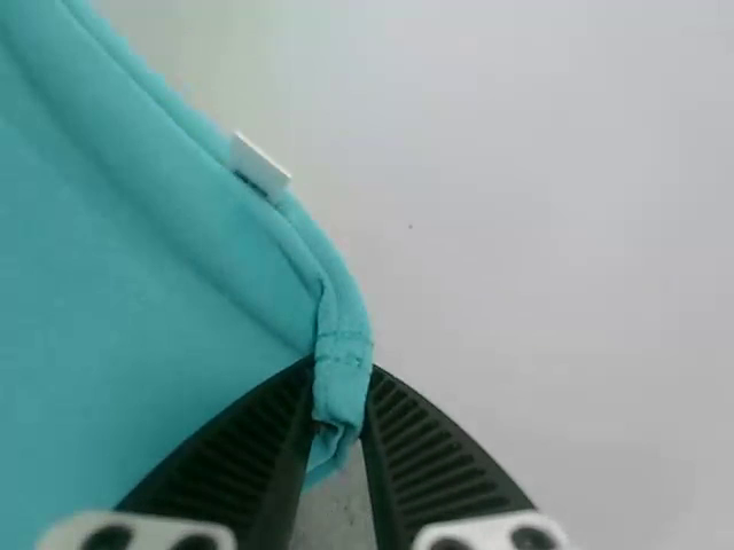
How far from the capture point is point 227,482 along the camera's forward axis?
87 mm

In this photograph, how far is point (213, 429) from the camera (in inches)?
3.81

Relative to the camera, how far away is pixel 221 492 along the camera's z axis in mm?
85

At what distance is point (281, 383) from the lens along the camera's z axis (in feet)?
0.368

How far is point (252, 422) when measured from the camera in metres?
0.100

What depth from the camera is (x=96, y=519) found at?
2.87 inches
